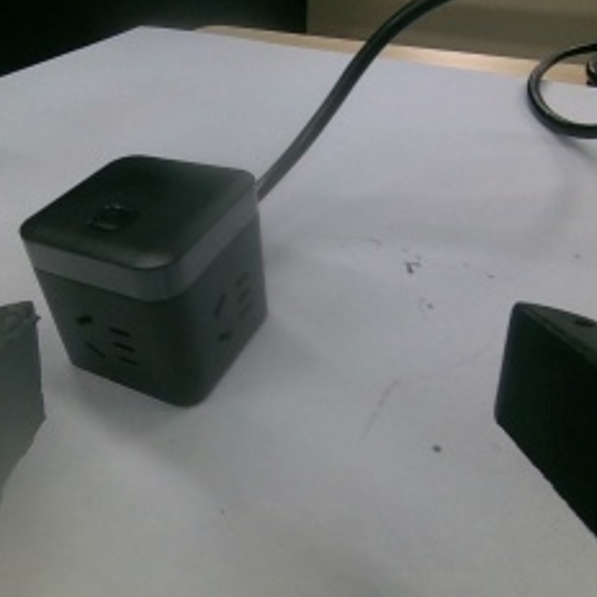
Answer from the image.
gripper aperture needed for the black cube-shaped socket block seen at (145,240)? 0.071 meters
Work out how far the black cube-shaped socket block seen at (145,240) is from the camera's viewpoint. 0.156 meters
